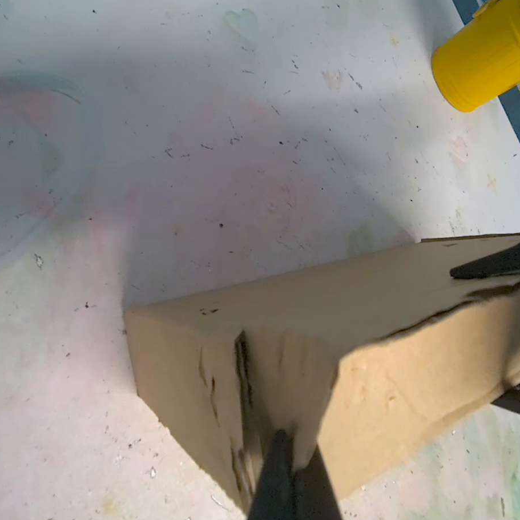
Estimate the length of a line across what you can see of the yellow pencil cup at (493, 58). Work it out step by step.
Physical span ≈ 8.9 cm
Edges: (468, 23), (512, 86)
Span in the image = √((512 - 468)² + (86 - 23)²) = 77 px
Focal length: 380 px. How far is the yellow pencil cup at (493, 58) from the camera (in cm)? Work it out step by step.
Depth = focal length · physical span / span in the image = 380 · 8.9 / 77 = 43.9 cm
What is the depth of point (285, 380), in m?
0.104
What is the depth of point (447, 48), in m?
0.490
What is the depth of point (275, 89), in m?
0.357
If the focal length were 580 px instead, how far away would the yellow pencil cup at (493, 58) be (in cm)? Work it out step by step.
Depth = focal length · physical span / span in the image = 580 · 8.9 / 77 = 67.0 cm
